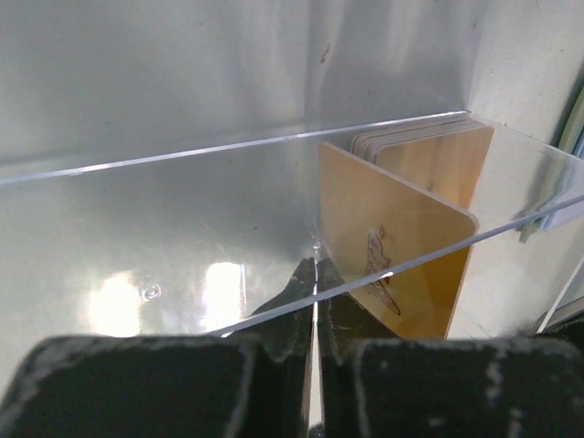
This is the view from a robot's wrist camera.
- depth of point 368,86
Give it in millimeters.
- 124 millimeters.
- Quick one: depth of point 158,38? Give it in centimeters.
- 9.2 centimeters.
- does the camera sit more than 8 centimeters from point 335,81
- Yes.
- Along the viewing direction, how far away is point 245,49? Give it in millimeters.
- 102 millimeters.
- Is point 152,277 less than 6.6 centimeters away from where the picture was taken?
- No.
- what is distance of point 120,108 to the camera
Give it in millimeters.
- 97 millimeters.
